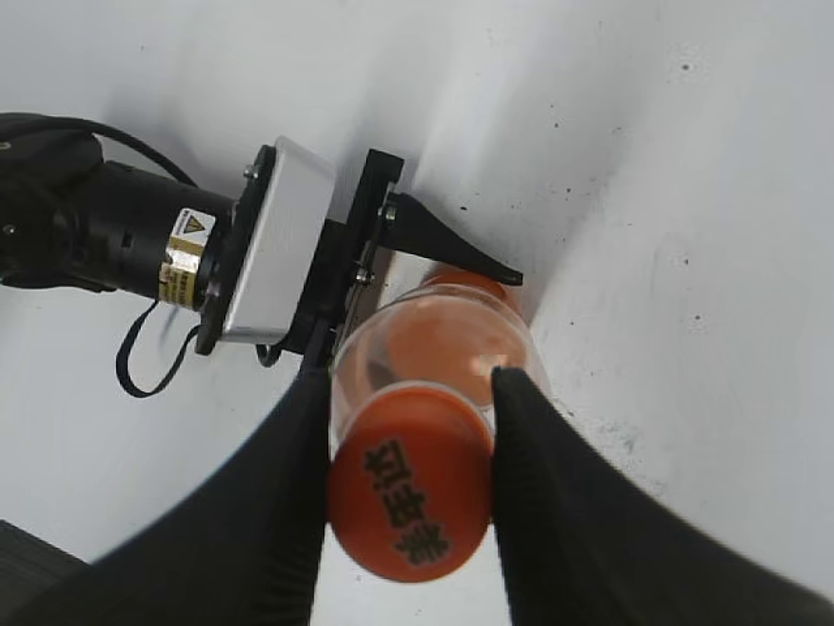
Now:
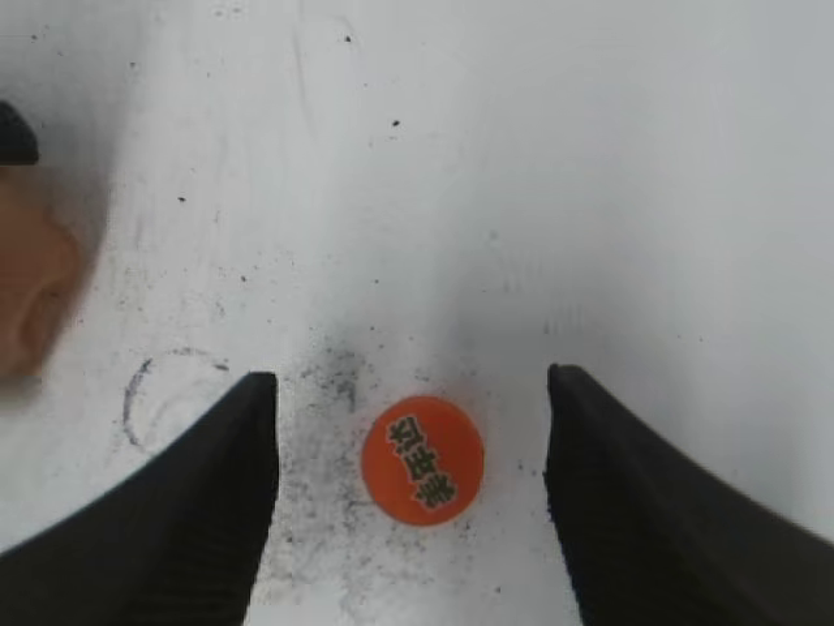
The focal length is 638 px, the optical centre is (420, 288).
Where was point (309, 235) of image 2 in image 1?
[630, 368]
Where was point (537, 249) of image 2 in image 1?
[744, 413]
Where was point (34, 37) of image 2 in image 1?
[512, 214]
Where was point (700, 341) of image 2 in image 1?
[805, 480]
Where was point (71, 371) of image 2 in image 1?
hidden
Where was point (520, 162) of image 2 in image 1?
[752, 368]
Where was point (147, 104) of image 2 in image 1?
[565, 273]
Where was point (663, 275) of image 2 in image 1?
[801, 445]
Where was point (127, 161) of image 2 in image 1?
[547, 300]
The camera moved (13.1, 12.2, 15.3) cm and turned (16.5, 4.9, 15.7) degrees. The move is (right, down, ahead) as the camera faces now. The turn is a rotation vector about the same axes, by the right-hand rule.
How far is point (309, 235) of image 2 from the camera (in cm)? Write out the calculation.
Match in image 1: (630, 368)
Lens distortion: small
Without the rotation = (630, 368) rotated by (-16.5, -4.9, -15.7) degrees = (623, 503)
Parallax in x = 623 - 309 = 314 px
Pixels from centre = 623 - 420 = 203 px
Depth = (focal length · move right - pixels from centre · move ahead) / parallax = (638 · 13.1 - 203 · 15.3) / 314 = (8357.8 - 3105.9) / 314 = 5251.9 / 314 = 16.7 cm
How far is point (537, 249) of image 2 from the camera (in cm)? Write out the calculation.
Match in image 1: (744, 413)
Lens distortion: small
Without the rotation = (744, 413) rotated by (-16.5, -4.9, -15.7) degrees = (749, 515)
Parallax in y = 515 - 249 = 266 px
Pixels from centre = 515 - 288 = 227 px
Depth = (focal length · move down - pixels from centre · move ahead) / parallax = (638 · 12.2 - 227 · 15.3) / 266 = (7783.6 - 3473.1) / 266 = 4310.5 / 266 = 16.2 cm
